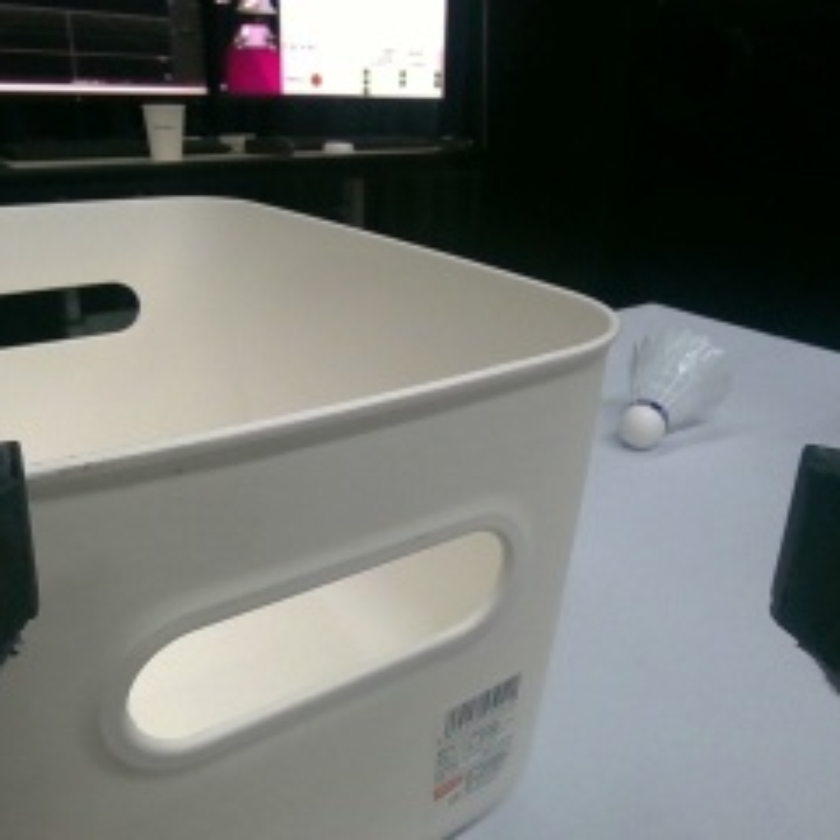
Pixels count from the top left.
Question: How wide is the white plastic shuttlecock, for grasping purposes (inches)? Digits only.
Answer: 2.2

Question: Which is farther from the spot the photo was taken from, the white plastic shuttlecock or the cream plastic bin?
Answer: white plastic shuttlecock

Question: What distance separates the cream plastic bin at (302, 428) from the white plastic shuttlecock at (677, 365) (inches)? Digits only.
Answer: 16.2

